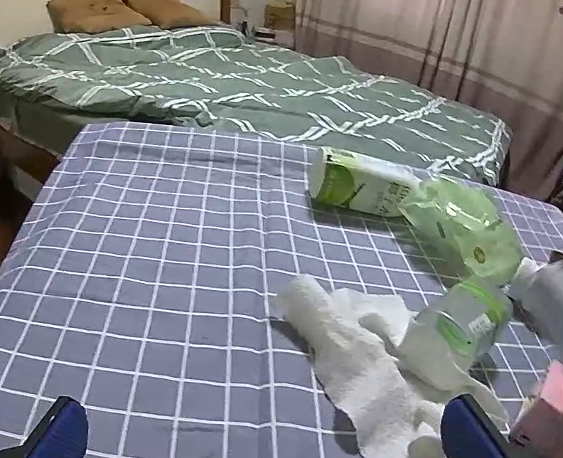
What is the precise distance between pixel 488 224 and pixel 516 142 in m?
2.785

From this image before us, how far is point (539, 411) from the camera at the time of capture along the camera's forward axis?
0.215m

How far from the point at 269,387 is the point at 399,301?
14.1cm

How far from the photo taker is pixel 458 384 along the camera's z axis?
0.801ft

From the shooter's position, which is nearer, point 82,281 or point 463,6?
point 82,281

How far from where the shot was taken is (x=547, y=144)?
8.465ft

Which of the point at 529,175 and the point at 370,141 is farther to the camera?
the point at 529,175

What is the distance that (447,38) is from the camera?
108.68 inches

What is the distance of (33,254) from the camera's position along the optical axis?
0.991ft

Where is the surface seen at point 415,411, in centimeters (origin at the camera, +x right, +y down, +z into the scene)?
(7.8, 10.2, 22.6)

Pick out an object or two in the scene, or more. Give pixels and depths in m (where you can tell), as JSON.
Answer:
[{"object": "purple checked cloth", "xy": [150, 270], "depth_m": 0.311}, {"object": "crushed clear bottle", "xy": [459, 327]}, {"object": "green-white carton", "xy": [356, 185], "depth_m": 0.426}, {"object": "white paper towel", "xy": [377, 384], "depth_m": 0.234}, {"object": "green plastic bag", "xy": [463, 227], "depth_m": 0.375}]

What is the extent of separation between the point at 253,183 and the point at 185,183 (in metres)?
0.072

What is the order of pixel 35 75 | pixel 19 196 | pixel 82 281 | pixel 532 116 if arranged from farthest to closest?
1. pixel 532 116
2. pixel 19 196
3. pixel 35 75
4. pixel 82 281

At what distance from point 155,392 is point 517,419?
0.757 feet

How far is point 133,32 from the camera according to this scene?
1944mm

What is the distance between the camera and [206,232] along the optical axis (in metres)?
0.367

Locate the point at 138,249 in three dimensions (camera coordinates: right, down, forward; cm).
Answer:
(-11.2, 1.5, 33.2)

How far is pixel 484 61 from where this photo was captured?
2.676 metres
